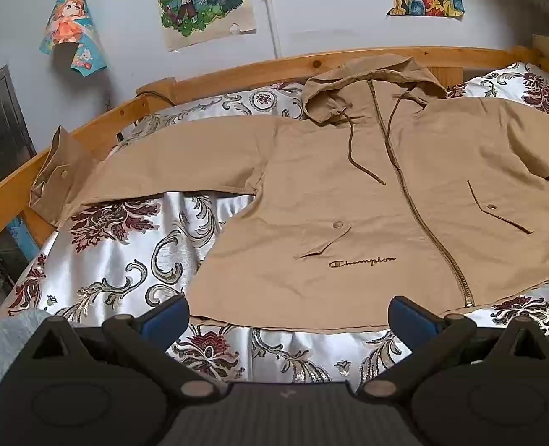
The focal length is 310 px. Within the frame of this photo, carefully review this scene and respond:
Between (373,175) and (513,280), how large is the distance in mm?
295

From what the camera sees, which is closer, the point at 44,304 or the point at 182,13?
the point at 44,304

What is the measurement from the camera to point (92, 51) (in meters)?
0.631

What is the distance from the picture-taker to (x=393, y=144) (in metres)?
0.557

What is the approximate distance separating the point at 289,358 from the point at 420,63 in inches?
29.12

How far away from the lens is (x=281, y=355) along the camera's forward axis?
0.270 meters

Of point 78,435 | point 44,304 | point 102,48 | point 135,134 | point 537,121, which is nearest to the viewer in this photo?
point 78,435

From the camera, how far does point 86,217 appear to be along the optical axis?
1.319 ft

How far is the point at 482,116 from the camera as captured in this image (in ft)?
1.706

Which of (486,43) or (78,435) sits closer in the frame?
(78,435)

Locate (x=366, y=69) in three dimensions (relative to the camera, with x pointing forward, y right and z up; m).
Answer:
(0.623, 0.206, 0.349)

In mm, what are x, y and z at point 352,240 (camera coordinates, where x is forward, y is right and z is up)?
(389, 100, -22)

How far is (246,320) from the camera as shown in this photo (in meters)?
0.304

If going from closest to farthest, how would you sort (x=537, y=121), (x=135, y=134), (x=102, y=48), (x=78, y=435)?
1. (x=78, y=435)
2. (x=537, y=121)
3. (x=135, y=134)
4. (x=102, y=48)

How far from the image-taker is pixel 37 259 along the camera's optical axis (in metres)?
0.330

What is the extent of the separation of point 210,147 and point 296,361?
0.403 metres

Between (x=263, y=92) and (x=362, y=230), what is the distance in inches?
17.66

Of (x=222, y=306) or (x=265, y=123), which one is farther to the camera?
(x=265, y=123)

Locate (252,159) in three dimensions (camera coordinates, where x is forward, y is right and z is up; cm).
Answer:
(54.3, -4.0, 11.2)

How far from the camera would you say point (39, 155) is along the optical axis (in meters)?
0.388

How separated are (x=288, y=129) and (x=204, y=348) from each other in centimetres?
48.6

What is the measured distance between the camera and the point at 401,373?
0.063 m

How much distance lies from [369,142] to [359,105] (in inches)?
4.12
